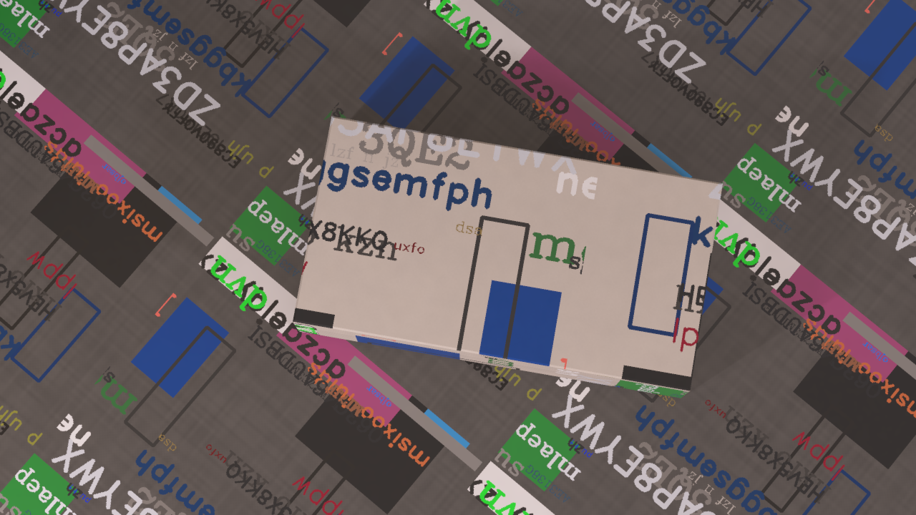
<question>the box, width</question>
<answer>Around 9.5 cm.</answer>
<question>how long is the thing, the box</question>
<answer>Around 17.2 cm.</answer>
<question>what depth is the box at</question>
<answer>Around 84.5 cm.</answer>
